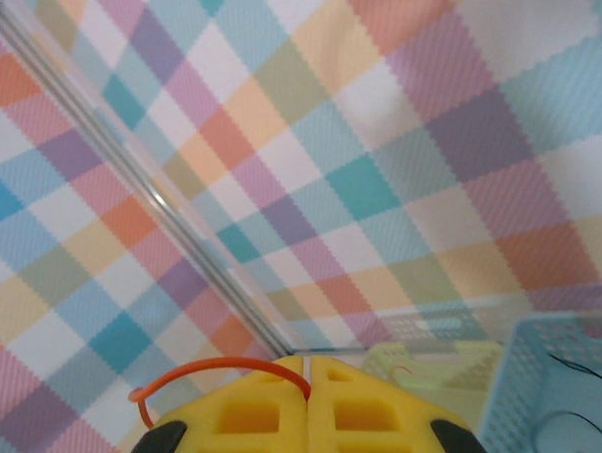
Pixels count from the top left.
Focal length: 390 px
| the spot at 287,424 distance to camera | 2.5in |
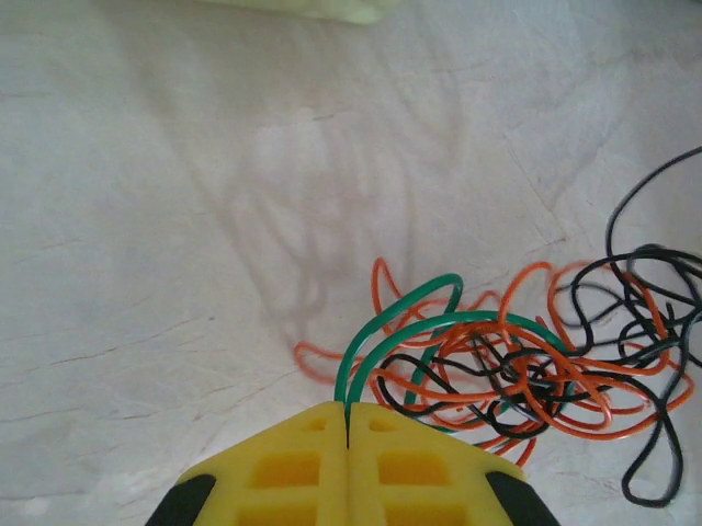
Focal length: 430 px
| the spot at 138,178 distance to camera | 5.1in |
